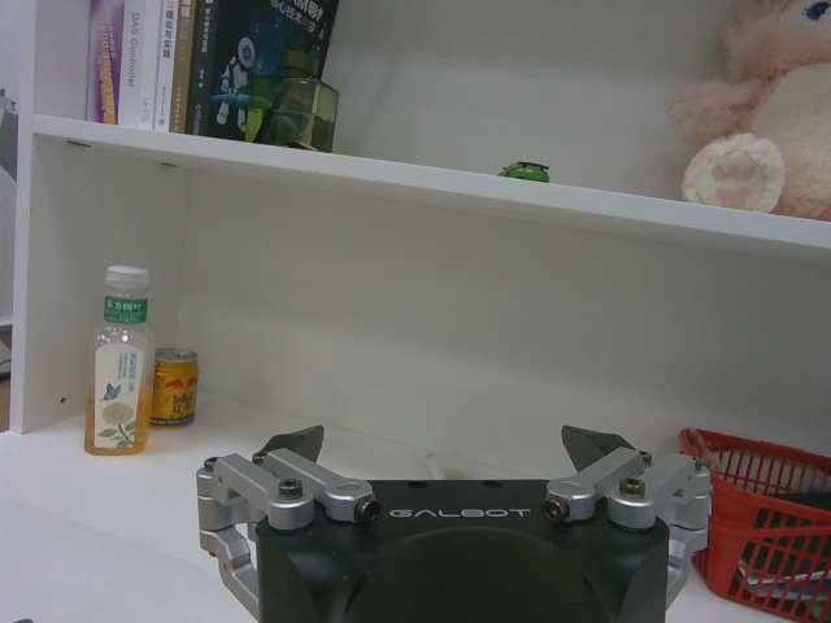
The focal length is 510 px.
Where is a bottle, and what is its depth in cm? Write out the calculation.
Pixel: (118, 365)
Edges: (116, 454), (126, 266)
Size in the image = sqrt((126 - 116)**2 + (454 - 266)**2) = 188 px
Actual size ~ 20.5 cm
Distance = focal length * actual size / size in the image = 510 * 20.5 / 188 = 55.6 cm
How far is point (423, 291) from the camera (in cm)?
67.7
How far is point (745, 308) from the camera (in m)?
0.586
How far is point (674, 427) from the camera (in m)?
0.620
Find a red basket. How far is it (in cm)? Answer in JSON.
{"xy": [760, 521], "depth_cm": 44.5}
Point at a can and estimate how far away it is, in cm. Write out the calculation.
Pixel: (173, 384)
Edges: (173, 424), (177, 349)
Size in the image = sqrt((177 - 173)**2 + (424 - 349)**2) = 75 px
Actual size ~ 9.4 cm
Distance = focal length * actual size / size in the image = 510 * 9.4 / 75 = 63.9 cm
